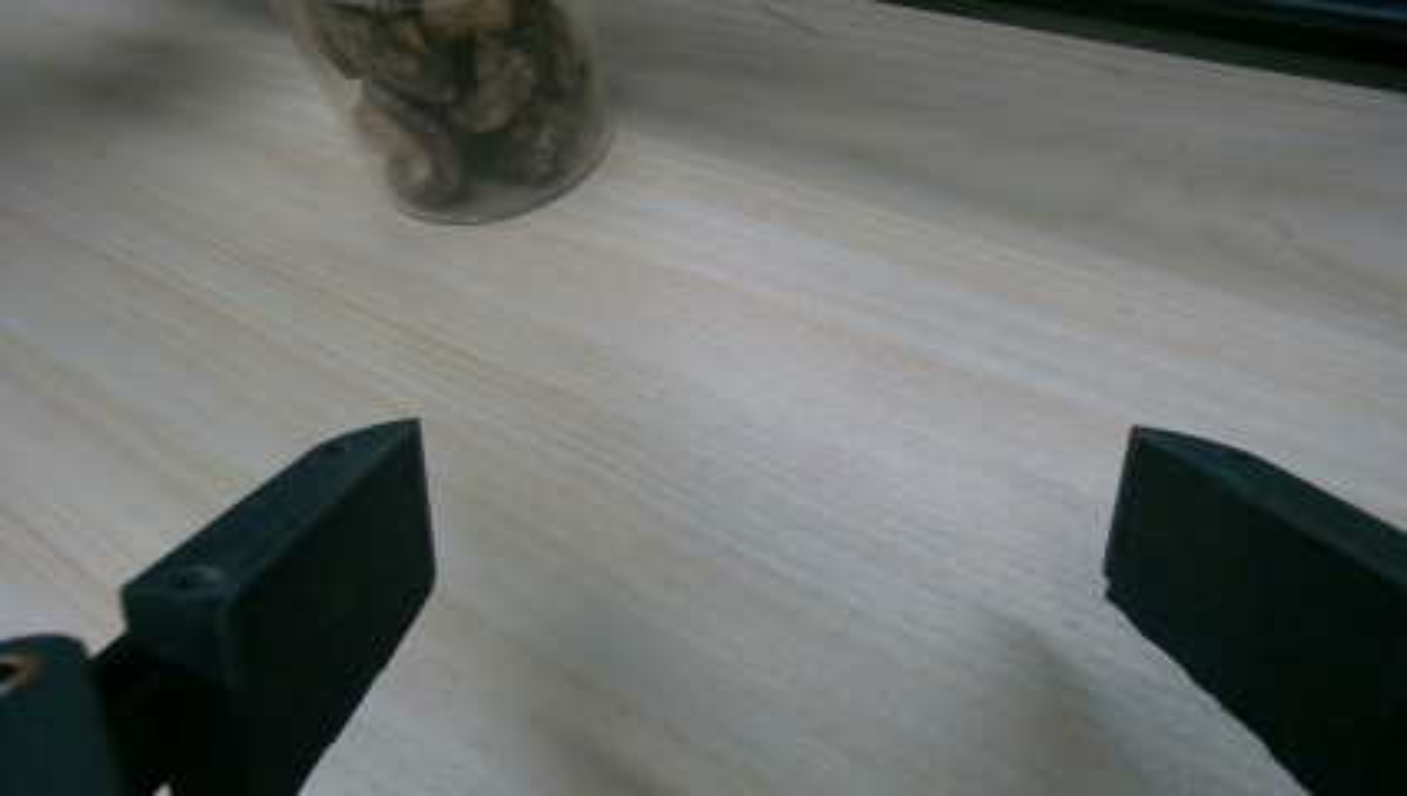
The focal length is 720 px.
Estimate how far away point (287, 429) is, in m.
0.14
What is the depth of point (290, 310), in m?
0.17
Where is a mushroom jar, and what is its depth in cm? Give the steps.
Location: (462, 81)
Edges: (336, 111), (605, 111)
Size in pixels = 605 − 336 = 269 px
Actual size ≈ 6.2 cm
Distance = focal length × actual size / size in pixels = 720 × 6.2 / 269 = 16.6 cm
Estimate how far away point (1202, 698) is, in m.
0.10
